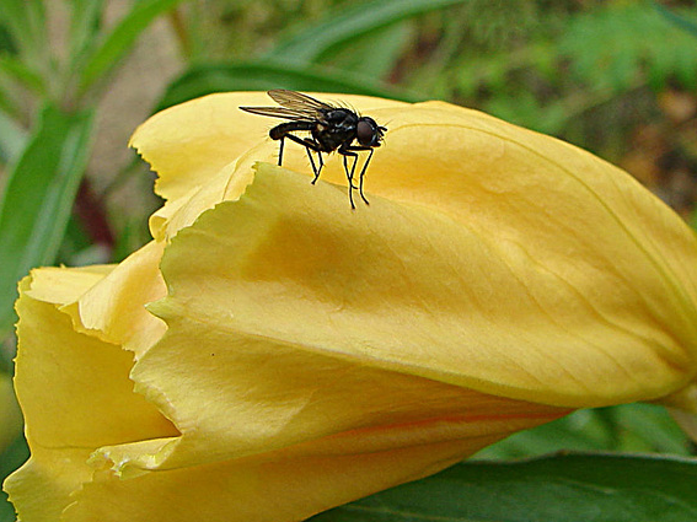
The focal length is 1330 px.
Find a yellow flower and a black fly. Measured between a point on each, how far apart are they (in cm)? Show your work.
Yellow flower: pixel (344, 327), depth ≈ 7.5 cm
Black fly: pixel (323, 132), depth ≈ 8.0 cm
Gap in the image plane ≈ 1.2 cm
Depth gap = 8.0 − 7.5 = 0.5 cm
Straight-line distance = √(gap in the image plane² + depth gap²) = √(1.2² + 0.5²) = 1.3 cm
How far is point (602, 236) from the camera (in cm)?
8.7
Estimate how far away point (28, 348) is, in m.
0.080
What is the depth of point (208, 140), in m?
0.085
